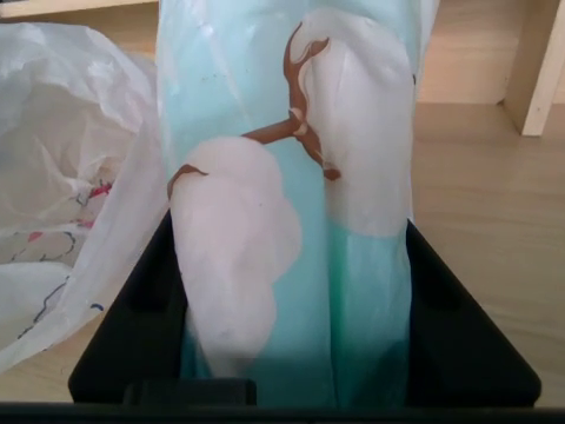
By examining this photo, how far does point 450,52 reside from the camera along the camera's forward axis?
19.45 inches

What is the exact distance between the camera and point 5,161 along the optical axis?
370mm

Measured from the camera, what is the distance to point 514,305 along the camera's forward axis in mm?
235

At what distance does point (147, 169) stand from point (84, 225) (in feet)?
0.396

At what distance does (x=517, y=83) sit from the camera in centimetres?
45.0

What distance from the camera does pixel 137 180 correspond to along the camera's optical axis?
242mm

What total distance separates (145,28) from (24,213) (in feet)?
1.203

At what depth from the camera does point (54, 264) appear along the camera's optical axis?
0.270 m

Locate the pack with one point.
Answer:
(291,200)

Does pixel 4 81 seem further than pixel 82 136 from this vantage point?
No

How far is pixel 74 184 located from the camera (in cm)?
39.7

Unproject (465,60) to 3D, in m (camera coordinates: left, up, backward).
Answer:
(-0.224, 0.186, -0.493)

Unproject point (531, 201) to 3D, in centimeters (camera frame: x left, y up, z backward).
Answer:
(-19.6, 0.8, -32.0)

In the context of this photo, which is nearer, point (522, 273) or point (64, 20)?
point (522, 273)

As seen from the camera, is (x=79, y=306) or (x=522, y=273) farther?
(x=522, y=273)

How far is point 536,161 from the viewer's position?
37.0cm

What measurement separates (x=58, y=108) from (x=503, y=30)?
498 mm

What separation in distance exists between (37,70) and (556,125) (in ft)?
1.706
